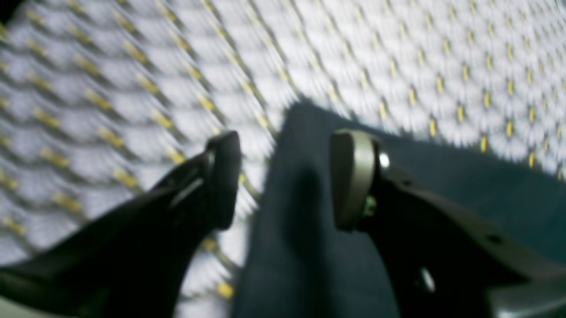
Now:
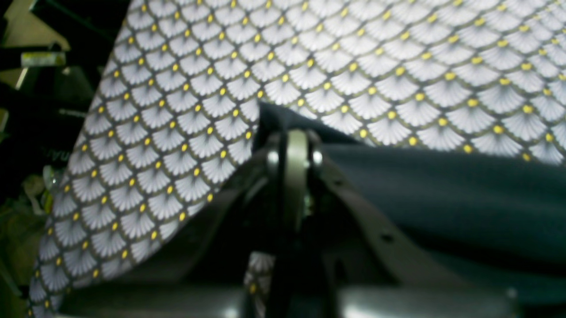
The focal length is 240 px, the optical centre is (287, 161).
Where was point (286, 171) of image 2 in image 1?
moved
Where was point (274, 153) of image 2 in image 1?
moved
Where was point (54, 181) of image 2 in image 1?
out of view
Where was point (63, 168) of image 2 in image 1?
out of view
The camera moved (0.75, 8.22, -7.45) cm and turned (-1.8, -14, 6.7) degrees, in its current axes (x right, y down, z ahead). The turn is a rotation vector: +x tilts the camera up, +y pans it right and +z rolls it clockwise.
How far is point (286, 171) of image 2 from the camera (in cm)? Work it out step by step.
Same point in image 1: it moved, so can't triangulate
Estimated depth ≈ 10.0 cm
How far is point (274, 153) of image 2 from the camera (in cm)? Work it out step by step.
Same point in image 1: it moved, so can't triangulate
Estimated depth ≈ 10.1 cm
